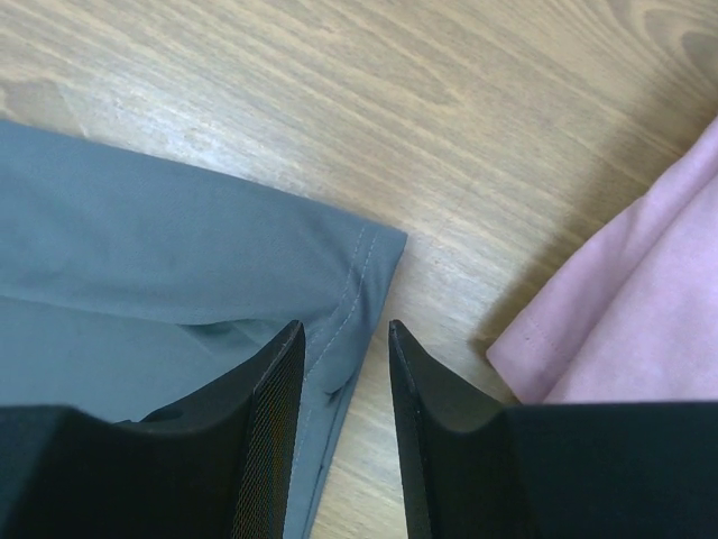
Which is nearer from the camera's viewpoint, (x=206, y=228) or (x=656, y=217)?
(x=656, y=217)

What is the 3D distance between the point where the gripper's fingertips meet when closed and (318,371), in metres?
0.068

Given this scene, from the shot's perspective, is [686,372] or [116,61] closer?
[686,372]

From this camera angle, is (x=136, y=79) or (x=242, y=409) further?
(x=136, y=79)

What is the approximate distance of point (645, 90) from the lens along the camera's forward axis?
20.3 centimetres

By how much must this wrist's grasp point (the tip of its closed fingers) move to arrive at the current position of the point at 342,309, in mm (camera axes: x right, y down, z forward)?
(-3, -2, 56)

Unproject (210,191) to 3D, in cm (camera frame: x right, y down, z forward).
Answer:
(-7.0, -3.7, 20.3)

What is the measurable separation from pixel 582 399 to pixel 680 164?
9.5 centimetres

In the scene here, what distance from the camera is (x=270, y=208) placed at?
0.668 feet

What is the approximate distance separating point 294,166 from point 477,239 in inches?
3.68

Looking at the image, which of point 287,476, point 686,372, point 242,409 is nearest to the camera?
point 242,409

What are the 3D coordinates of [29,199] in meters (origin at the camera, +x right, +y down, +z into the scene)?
(-0.157, -0.034, 0.205)

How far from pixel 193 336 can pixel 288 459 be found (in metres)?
0.116

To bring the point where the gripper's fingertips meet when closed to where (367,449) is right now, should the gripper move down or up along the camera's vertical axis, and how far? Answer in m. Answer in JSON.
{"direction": "down", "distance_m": 0.069}

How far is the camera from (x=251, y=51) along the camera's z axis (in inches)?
8.05

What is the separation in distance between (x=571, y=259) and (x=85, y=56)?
24.2cm

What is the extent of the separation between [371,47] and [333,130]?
4.2 cm

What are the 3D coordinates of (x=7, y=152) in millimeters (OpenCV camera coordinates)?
(-167, -56, 205)

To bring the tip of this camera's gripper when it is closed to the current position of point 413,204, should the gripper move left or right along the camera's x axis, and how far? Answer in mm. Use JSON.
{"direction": "right", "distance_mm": 30}

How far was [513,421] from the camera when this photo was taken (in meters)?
0.036

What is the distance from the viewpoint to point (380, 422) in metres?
0.219

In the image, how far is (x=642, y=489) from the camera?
30 millimetres

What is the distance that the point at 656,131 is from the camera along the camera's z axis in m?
0.204

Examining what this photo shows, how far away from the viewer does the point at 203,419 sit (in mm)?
71

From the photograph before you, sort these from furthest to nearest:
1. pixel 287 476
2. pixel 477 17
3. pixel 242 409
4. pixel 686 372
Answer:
pixel 477 17
pixel 686 372
pixel 287 476
pixel 242 409

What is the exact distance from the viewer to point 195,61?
8.08 inches

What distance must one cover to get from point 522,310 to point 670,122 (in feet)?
0.364
